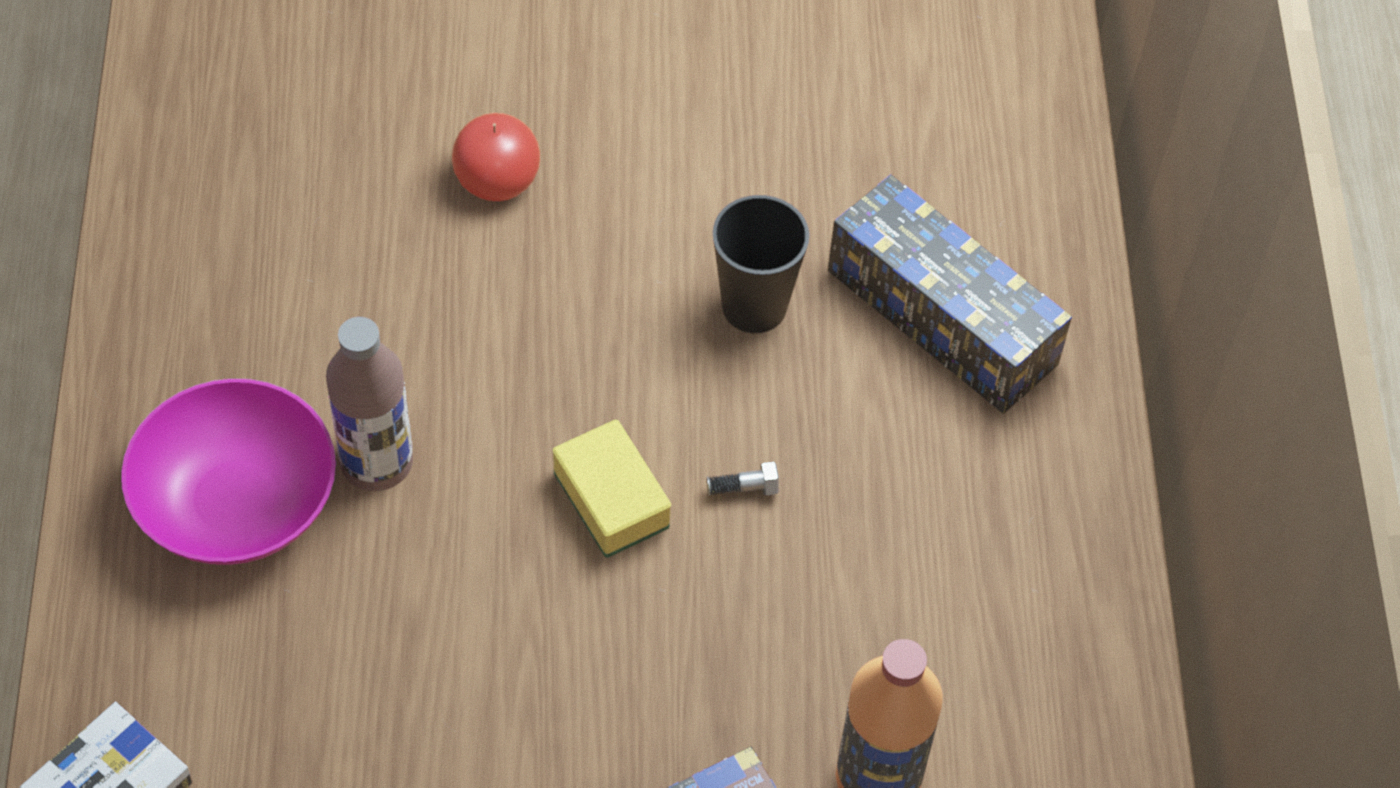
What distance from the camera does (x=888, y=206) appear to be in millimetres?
2138

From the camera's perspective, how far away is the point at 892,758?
1842 mm

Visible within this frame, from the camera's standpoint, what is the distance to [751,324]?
7.020ft

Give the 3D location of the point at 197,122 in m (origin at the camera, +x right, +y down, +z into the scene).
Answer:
(-0.435, -0.235, 2.252)

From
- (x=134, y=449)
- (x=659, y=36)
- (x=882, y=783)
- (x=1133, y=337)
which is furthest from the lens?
(x=659, y=36)

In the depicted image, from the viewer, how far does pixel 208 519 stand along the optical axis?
6.692 ft

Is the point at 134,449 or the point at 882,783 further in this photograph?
the point at 134,449

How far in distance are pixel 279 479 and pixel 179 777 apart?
270 mm

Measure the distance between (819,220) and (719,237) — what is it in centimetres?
14.7

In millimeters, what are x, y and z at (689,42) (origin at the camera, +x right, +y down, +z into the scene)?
(-9, -313, 2317)

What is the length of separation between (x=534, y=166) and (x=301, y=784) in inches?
22.34

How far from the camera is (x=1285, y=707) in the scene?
1774 millimetres

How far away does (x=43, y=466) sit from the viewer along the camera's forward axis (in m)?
2.794

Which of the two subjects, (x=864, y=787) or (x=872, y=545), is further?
(x=872, y=545)

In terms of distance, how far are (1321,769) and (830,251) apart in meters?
0.669

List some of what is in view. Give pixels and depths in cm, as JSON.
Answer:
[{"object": "bolt", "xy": [746, 481], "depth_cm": 205.6}, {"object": "box", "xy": [948, 293], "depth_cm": 209.4}]

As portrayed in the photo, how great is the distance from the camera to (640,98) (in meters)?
2.282

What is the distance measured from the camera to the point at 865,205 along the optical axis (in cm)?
213.8
